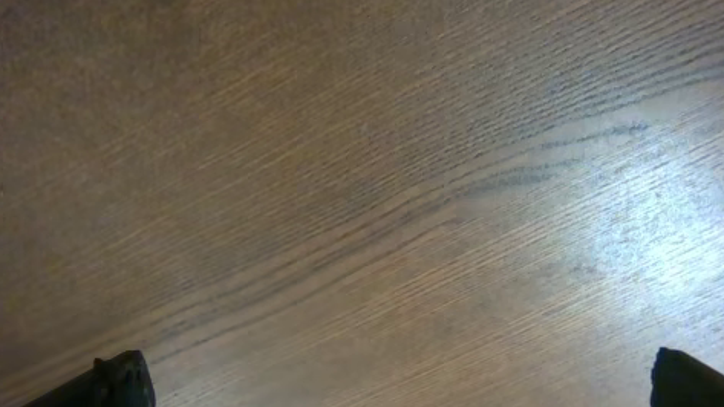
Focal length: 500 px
Prompt: Estimate depth: point (88, 286). Answer in a sentence.
Response: In camera coordinates, point (88, 286) has a depth of 249 millimetres.

Prompt: In three-dimensional space, how far apart are point (55, 121) and point (415, 331)? Answer in a sentence.
Response: The actual distance between point (55, 121) and point (415, 331) is close to 194 millimetres.

Prompt: Point (322, 381) is further than point (522, 207) by how much? Answer in a sentence.
Response: Along the optical axis, point (322, 381) is offset behind point (522, 207) by 37 millimetres.

Prompt: need distance point (88, 286) to point (522, 207)
Answer in a sentence.
Response: A straight line from point (88, 286) to point (522, 207) would be 214 millimetres long.

Prompt: Checking: how far is point (634, 43) from my camera right now? Answer in a sentence.
Response: From the lens, point (634, 43) is about 208 millimetres away.

Prompt: Of point (55, 121) and point (415, 331), which is a longer way from the camera? Answer in a sentence.
Response: In terms of distance to the camera, between point (55, 121) and point (415, 331) the larger belongs to point (415, 331).

Prompt: Find the distance between point (534, 58) and the camera. Answer in a sentence.
Response: Along the camera's viewing axis, point (534, 58) is 210 millimetres out.

